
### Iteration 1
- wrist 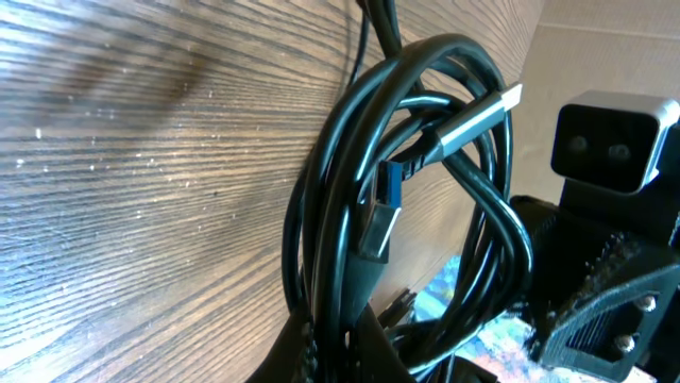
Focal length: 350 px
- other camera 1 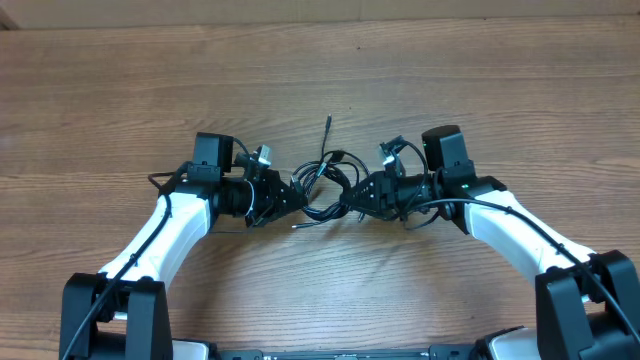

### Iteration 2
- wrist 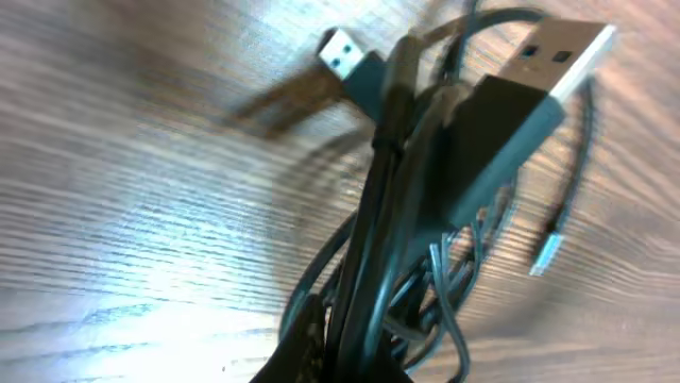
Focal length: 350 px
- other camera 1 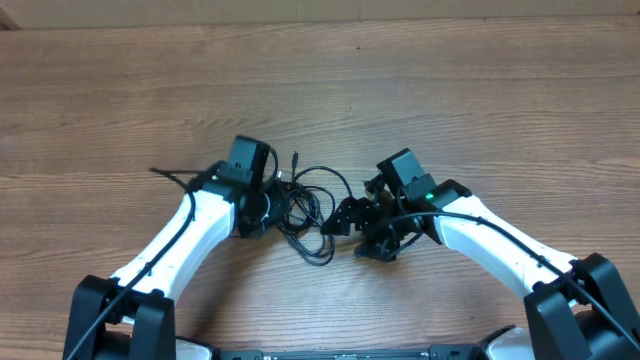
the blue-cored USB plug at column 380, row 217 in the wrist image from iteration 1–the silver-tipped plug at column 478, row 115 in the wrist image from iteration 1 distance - 4.5 centimetres
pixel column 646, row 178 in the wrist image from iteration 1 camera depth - 16.0 centimetres
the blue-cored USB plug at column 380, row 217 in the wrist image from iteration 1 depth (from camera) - 7.9 centimetres
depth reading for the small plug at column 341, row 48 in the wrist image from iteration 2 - 11.9 centimetres
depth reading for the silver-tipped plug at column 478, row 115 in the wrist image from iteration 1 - 9.7 centimetres
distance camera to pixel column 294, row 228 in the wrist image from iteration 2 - 14.3 centimetres
